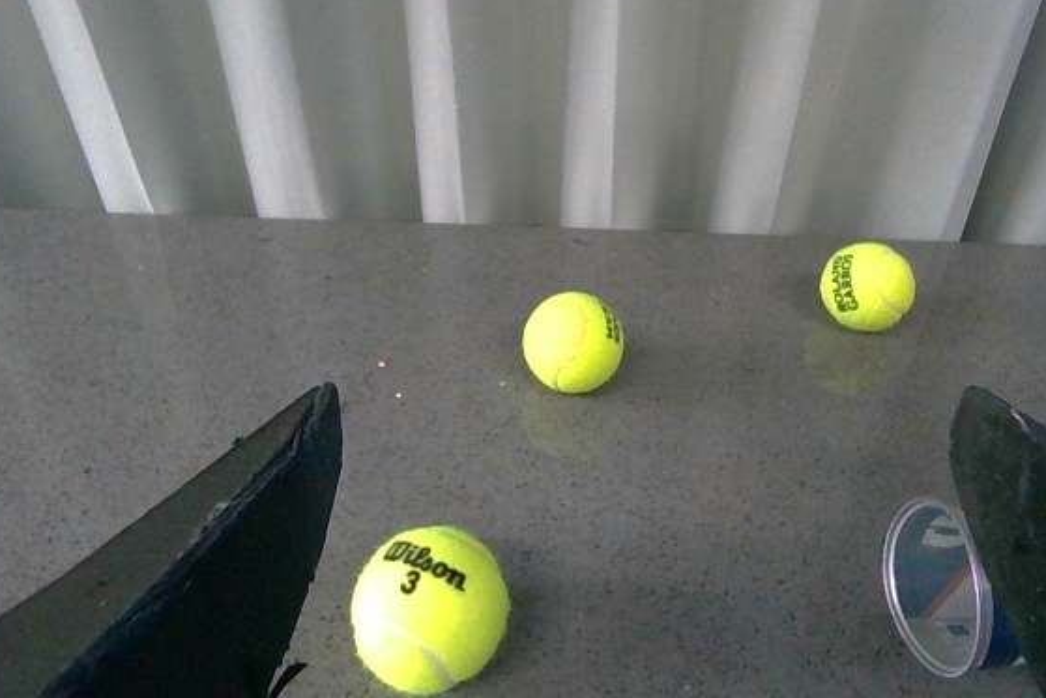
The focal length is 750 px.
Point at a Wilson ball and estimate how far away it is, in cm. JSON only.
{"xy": [431, 609], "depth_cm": 31.0}
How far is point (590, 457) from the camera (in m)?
0.465
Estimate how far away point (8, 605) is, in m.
0.361
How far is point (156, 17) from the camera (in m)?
0.632
